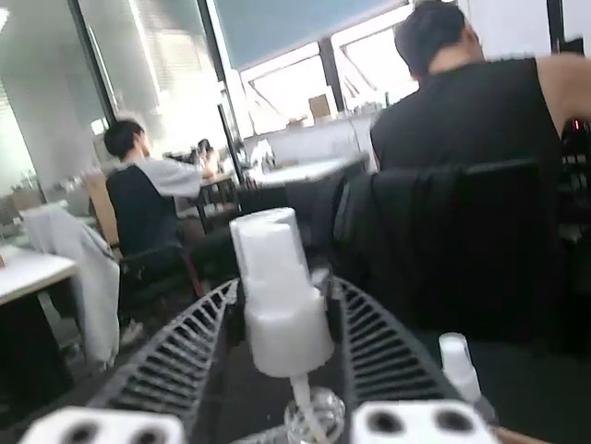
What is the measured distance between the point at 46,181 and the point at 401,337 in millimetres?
3203

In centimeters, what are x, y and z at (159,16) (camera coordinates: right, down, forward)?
(-103.0, -159.3, 332.7)

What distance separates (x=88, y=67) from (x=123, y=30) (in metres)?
0.406

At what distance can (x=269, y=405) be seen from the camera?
462 mm

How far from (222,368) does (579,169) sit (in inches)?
49.68

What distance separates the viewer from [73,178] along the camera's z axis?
292.8 cm

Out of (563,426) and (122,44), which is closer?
(563,426)

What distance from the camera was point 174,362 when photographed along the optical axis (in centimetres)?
9.4

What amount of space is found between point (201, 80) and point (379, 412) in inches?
146.84

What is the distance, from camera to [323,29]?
2952 mm

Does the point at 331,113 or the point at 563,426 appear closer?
the point at 563,426

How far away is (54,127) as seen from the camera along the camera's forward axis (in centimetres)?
286.5

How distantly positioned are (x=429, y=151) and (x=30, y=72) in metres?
2.951

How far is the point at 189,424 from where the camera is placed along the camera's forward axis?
7.9cm

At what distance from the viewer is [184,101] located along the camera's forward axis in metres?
3.449

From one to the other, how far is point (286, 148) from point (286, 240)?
3.158m

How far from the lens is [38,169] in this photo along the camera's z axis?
2.795m

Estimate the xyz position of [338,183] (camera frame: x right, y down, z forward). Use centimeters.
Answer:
(9.2, -6.5, 78.8)

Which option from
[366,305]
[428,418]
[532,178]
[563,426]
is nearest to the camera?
[428,418]

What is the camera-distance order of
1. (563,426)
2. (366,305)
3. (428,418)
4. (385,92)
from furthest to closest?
(385,92), (563,426), (366,305), (428,418)

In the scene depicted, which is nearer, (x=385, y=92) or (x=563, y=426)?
(x=563, y=426)

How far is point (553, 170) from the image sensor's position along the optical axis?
686 mm

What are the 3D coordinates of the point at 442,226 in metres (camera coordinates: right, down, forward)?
(0.239, 0.013, 0.655)
